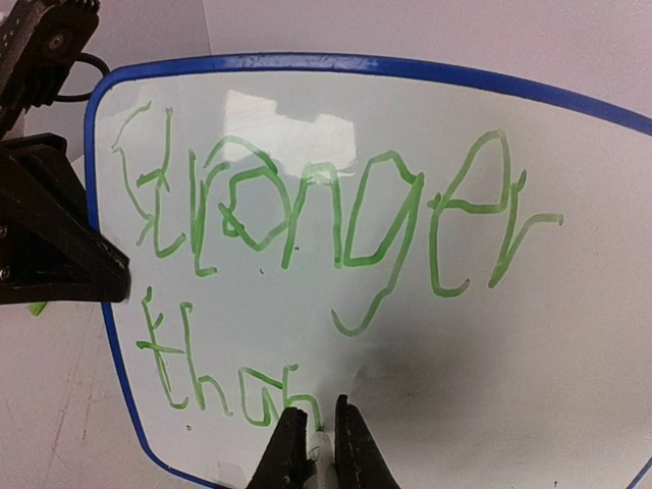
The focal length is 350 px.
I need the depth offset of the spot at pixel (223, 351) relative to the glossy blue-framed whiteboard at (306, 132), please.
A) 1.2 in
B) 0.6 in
A) 1.2 in
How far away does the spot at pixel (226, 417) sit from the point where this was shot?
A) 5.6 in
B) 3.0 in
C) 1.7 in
A) 5.6 in
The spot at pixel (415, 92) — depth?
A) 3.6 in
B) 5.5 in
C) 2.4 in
A) 3.6 in
